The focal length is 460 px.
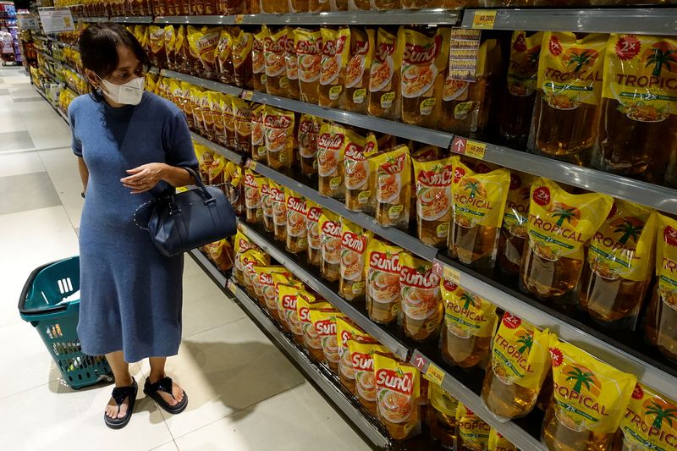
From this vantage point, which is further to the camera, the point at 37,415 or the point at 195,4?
the point at 195,4

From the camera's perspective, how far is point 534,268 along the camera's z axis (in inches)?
49.2

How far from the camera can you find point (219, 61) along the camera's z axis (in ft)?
8.71

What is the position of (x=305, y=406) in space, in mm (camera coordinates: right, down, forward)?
(-154, 859, 2195)

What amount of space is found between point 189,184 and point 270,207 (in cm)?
73

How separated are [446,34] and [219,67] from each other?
163 centimetres

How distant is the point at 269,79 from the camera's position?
7.48 ft

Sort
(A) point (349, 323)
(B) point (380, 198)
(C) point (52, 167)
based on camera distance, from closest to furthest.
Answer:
1. (B) point (380, 198)
2. (A) point (349, 323)
3. (C) point (52, 167)

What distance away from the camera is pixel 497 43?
1391 mm

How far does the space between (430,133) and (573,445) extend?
93 centimetres

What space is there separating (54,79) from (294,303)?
859 cm

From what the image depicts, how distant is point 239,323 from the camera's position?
280 centimetres

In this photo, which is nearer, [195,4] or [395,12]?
[395,12]

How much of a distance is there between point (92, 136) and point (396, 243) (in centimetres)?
115

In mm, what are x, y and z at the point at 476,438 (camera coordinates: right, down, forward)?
(474, 735, 1595)

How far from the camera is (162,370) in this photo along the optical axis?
7.23 ft

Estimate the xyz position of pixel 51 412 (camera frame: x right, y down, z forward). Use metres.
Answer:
(-1.32, 0.86, 2.13)

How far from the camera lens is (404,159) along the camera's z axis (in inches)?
64.5

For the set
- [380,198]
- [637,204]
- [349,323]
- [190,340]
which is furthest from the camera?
[190,340]

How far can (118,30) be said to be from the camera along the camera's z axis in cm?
157

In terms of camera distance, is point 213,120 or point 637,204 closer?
point 637,204

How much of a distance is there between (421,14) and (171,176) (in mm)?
1030

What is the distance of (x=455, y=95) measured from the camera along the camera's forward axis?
4.66 feet
